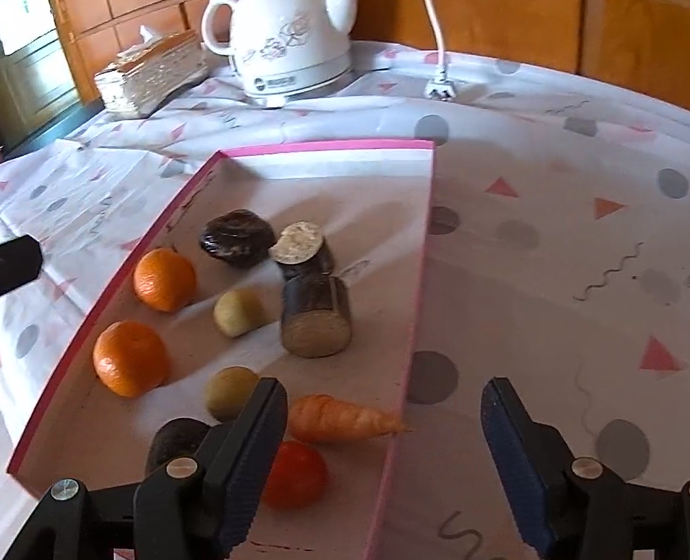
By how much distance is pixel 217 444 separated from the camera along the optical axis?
0.088 metres

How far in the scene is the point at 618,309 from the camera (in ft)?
0.680

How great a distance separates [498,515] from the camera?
144 millimetres

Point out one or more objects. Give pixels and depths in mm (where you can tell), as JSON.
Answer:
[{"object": "white kettle", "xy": [290, 36], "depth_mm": 421}, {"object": "shallow pink-rimmed box", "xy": [421, 275]}, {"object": "carrot", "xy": [341, 418], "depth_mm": 156}, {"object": "red tomato", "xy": [298, 473], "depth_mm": 150}]

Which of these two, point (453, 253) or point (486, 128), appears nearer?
point (453, 253)

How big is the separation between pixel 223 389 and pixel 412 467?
9.0 centimetres

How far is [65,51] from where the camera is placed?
2018 millimetres

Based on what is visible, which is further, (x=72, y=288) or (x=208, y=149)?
(x=208, y=149)

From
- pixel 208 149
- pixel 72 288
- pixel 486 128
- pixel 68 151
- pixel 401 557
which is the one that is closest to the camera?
pixel 401 557

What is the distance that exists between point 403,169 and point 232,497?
27.7 centimetres

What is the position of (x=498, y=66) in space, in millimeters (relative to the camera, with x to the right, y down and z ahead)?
(176, -252, 425)

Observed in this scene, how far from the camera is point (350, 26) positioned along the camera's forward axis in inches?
17.66

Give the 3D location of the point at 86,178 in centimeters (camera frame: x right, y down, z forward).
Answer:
(-33.9, -12.8, 46.1)

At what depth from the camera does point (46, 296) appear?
0.964 ft

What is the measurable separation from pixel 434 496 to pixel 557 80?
444 mm

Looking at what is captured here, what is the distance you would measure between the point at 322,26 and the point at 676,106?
41.8 cm

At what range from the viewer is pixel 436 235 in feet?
0.876

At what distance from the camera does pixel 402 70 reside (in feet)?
1.624
